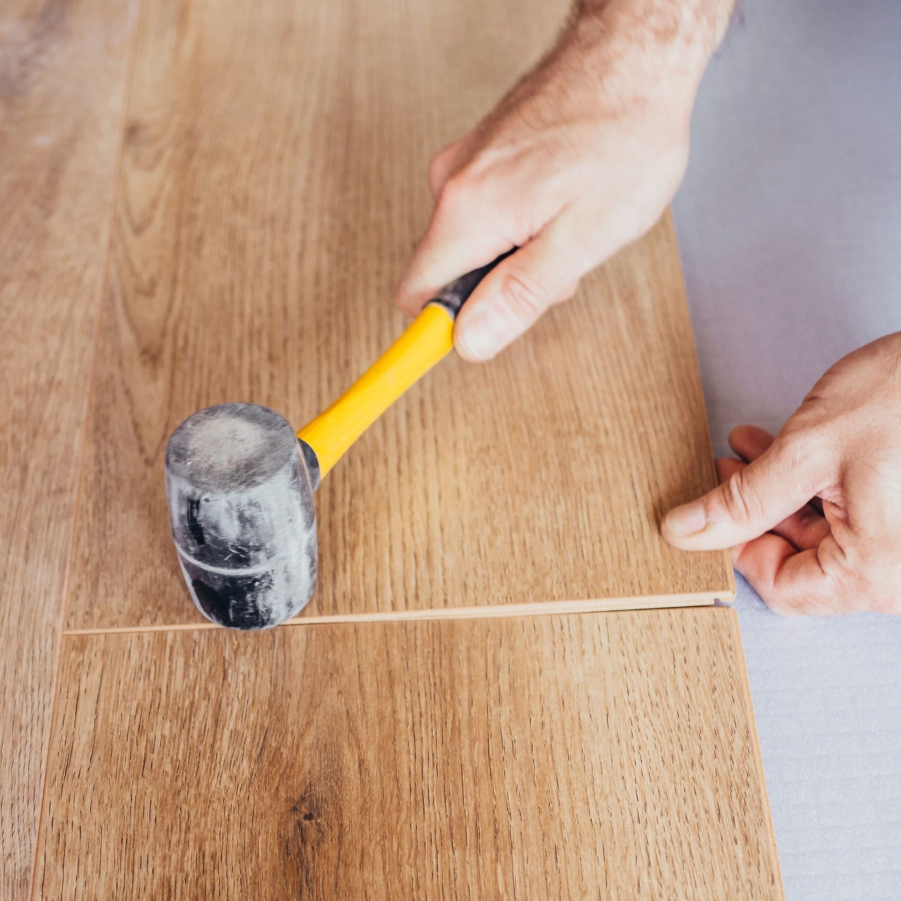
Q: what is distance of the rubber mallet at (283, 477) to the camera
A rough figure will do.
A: 41 cm
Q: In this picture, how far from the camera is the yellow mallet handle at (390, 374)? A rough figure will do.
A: 46 cm
